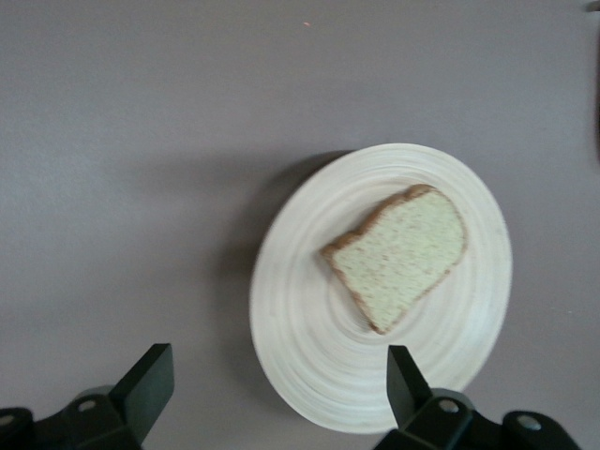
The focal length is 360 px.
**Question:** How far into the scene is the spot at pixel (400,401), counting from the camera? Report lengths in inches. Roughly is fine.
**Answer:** About 5 inches

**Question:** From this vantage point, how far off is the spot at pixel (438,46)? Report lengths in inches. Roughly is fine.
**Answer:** About 16 inches

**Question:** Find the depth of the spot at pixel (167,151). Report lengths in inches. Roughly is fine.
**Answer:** About 12 inches

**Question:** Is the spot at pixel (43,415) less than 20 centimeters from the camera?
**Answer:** No

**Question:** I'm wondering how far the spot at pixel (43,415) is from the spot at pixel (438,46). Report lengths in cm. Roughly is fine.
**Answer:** About 52 centimeters

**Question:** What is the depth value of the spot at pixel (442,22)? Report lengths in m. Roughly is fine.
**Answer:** About 0.40 meters

